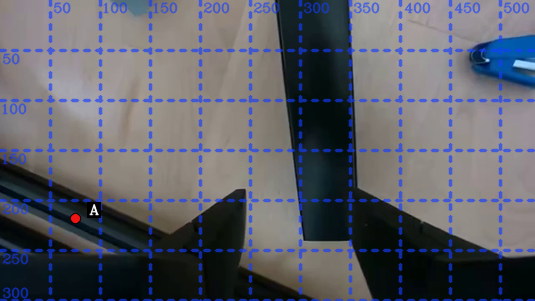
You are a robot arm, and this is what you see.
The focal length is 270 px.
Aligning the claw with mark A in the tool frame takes 15.8 cm to the left and 6.3 cm down.
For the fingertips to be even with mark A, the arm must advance 7.7 cm.
